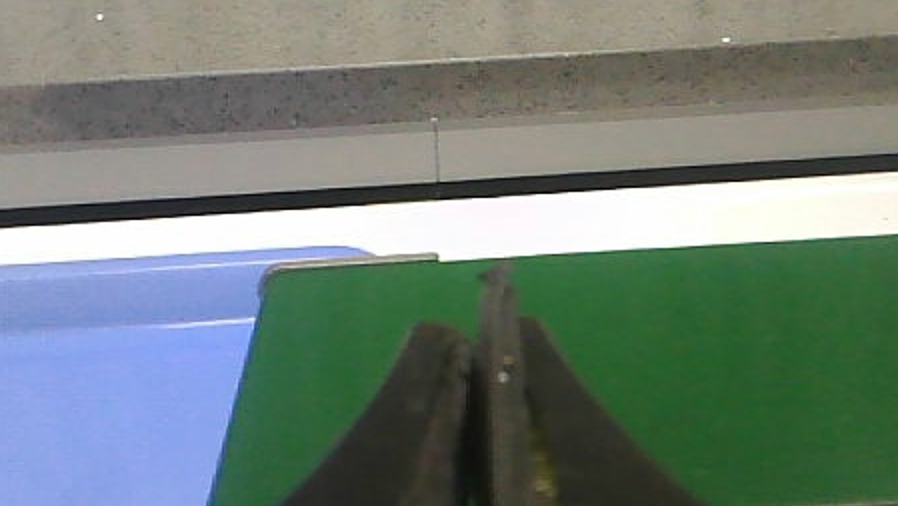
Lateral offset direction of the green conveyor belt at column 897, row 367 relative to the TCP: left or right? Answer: Right
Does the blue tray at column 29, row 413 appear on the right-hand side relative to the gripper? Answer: No
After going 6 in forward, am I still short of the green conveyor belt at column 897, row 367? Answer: Yes
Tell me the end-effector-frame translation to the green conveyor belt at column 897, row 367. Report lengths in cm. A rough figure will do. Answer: 16 cm to the right; 13 cm down; 21 cm forward
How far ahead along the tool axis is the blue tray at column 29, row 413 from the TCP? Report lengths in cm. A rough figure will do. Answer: 29 cm
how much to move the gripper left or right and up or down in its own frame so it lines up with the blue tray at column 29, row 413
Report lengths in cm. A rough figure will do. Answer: 20 cm to the left; 19 cm down
